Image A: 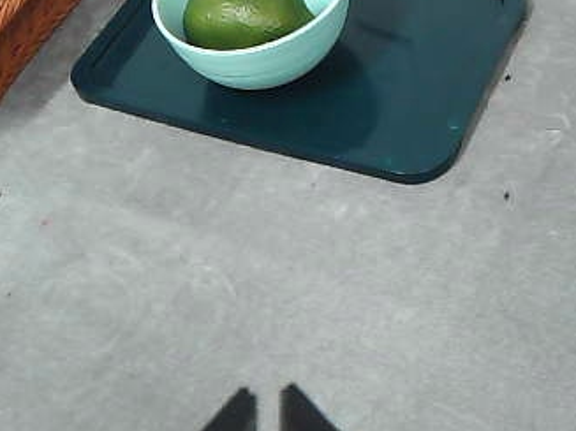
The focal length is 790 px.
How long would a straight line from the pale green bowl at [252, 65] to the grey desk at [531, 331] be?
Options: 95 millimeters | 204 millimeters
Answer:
204 millimeters
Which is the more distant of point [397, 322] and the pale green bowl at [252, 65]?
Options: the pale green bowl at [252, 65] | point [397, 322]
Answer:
the pale green bowl at [252, 65]
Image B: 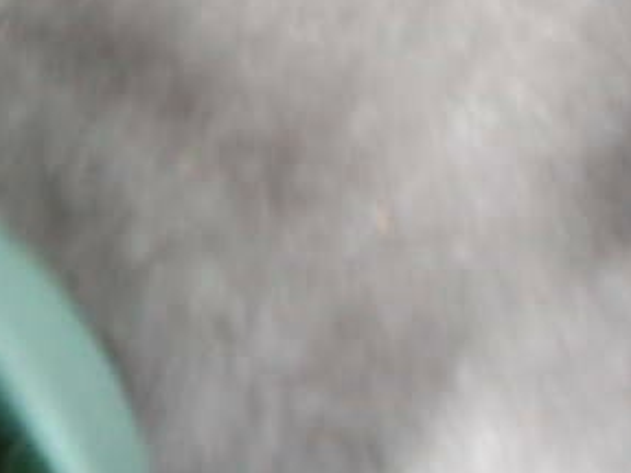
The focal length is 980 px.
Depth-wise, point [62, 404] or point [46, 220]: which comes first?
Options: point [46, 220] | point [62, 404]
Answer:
point [62, 404]
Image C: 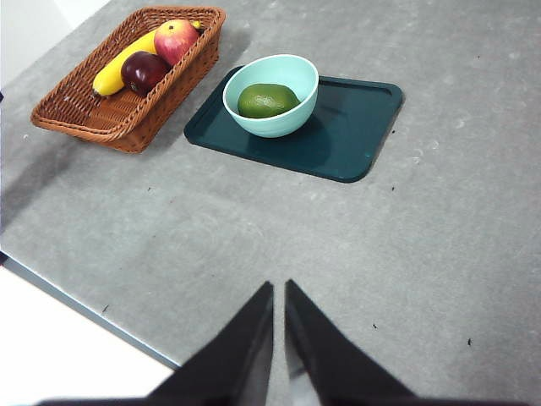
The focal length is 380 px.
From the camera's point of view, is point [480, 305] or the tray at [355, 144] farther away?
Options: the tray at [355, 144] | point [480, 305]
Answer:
the tray at [355, 144]
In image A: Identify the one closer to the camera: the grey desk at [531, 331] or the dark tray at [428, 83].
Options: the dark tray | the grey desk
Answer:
the grey desk
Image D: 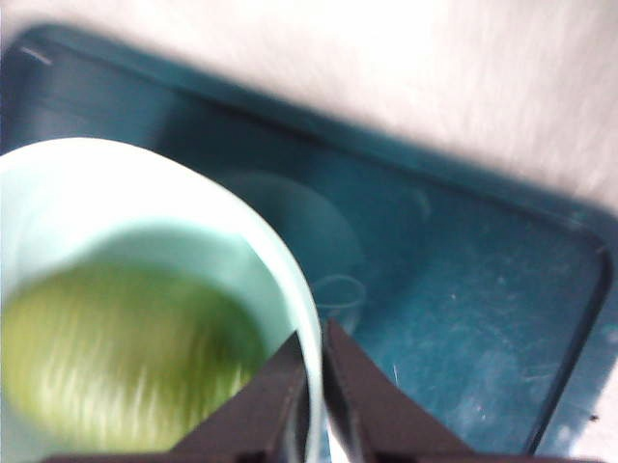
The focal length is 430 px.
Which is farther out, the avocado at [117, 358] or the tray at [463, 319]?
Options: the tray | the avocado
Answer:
the tray
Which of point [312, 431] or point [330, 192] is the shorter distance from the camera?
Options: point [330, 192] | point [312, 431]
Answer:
point [312, 431]
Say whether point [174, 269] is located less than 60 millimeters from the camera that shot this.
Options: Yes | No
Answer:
No
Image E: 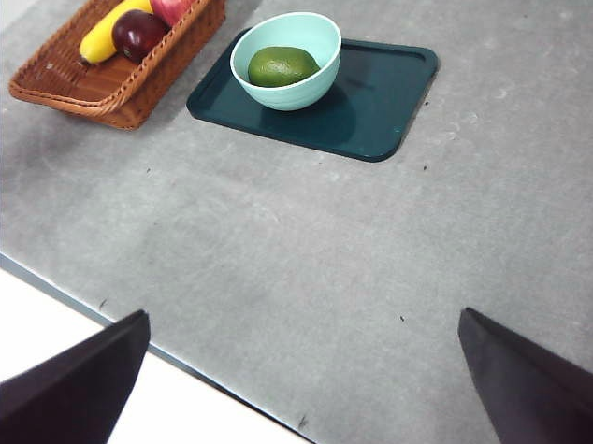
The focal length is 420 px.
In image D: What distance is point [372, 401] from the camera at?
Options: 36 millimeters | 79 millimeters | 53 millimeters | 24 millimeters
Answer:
79 millimeters
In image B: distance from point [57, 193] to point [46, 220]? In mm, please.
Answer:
5 millimeters.
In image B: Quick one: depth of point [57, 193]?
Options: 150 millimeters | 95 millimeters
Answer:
150 millimeters
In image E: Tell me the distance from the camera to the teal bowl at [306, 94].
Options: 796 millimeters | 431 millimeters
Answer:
431 millimeters
